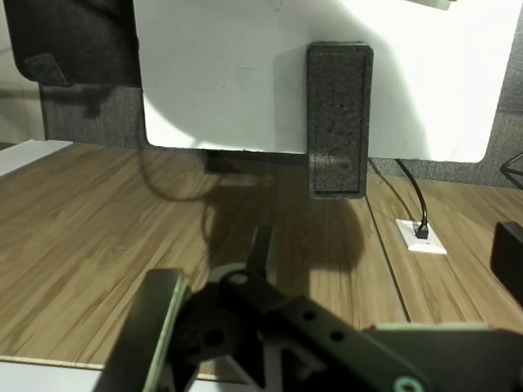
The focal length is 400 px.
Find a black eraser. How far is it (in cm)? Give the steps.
Position in the image: (340, 120)
Endpoints: (337, 198), (340, 42)
Size in the image = √((340 − 337)² + (198 − 42)²) = 156 px
True size ≈ 12.8 cm
Depth = focal length × true size / size in the image = 400 × 12.8 / 156 = 32.8 cm
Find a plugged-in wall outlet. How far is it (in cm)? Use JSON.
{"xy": [424, 244], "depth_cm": 90.8}
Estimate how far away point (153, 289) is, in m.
0.104
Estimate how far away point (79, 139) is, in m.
1.349
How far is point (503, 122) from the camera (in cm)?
128.9
